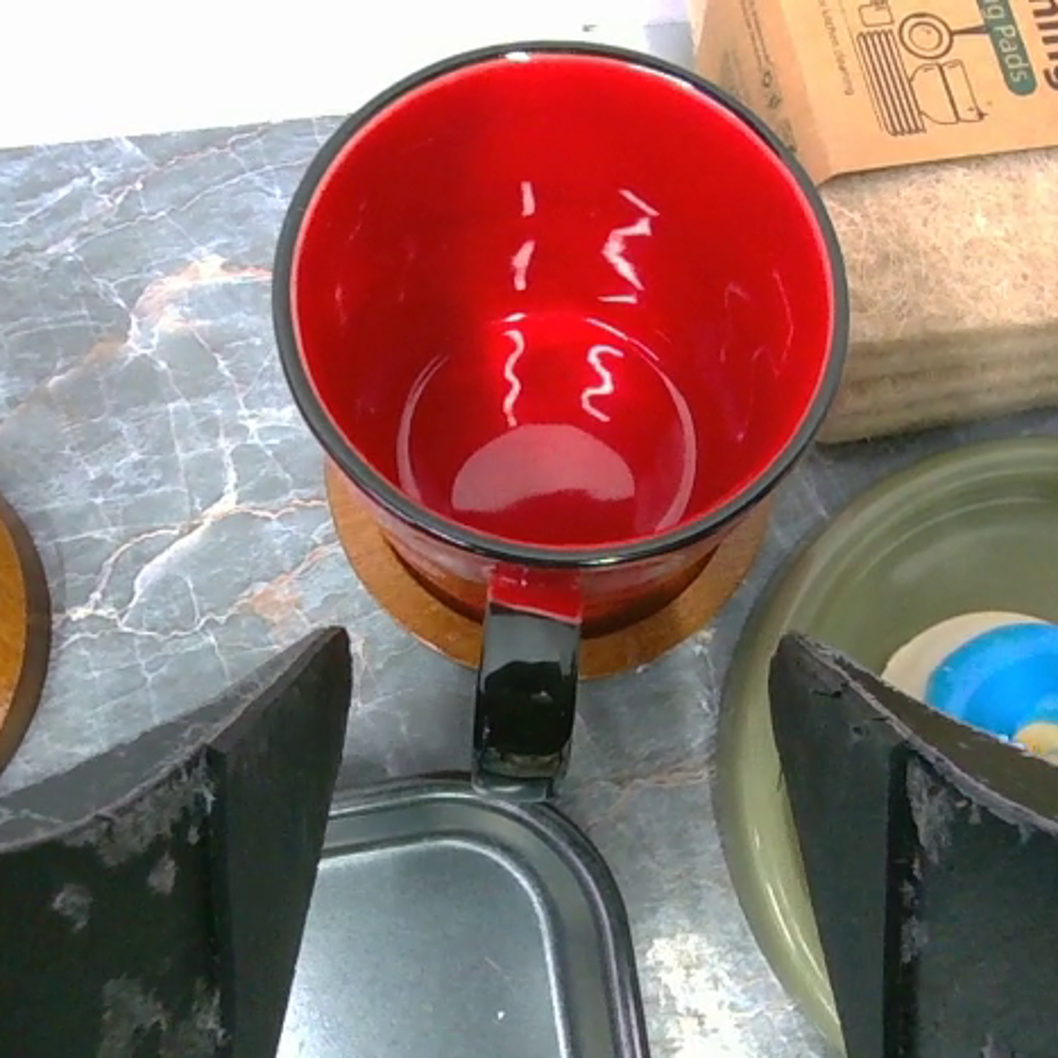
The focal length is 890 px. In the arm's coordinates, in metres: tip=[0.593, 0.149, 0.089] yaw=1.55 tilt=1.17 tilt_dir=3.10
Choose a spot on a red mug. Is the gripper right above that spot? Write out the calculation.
Red mug: pixel (560, 282)
Where the gripper would land: (556, 651)
Offset right in the picture ~ 0.001 m
Offset up in the picture ~ 0.080 m
Picture right, in the arm's axes = (cos(yaw), sin(yaw)) = (cos(1.55), sin(1.55)) = (0.021, 1.000)
Picture up, in the arm's axes = (-sin(yaw), cos(yaw)) = (-1.000, 0.021)
Move = offset right * picture right + offset up * picture up = 0.001 * (0.021, 1.000) + 0.080 * (-1.000, 0.021) = (-0.080, 0.003) m
New position = tip + move = (0.593, 0.149) + (-0.080, 0.003) = (0.513, 0.152) m
Length of the move = sqrt((-0.080)**2 + 0.003**2) = 0.080 m
Lined up (within 0.02 m)? 0.080 >= 0.02, so no
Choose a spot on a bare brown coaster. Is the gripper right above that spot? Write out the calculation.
Bare brown coaster: pixel (615, 651)
Where the gripper would land: (556, 651)
Offset right in the picture ~ 0.016 m
Offset up in the picture ~ 0.010 m
Picture right, in the arm's axes = (cos(yaw), sin(yaw)) = (cos(1.55), sin(1.55)) = (0.021, 1.000)
Picture up, in the arm's axes = (-sin(yaw), cos(yaw)) = (-1.000, 0.021)
Move = offset right * picture right + offset up * picture up = 0.016 * (0.021, 1.000) + 0.010 * (-1.000, 0.021) = (-0.010, 0.016) m
New position = tip + move = (0.593, 0.149) + (-0.010, 0.016) = (0.583, 0.165) m
Length of the move = sqrt((-0.010)**2 + 0.016**2) = 0.019 m
Lined up (within 0.02 m)? 0.019 < 0.02, so yes
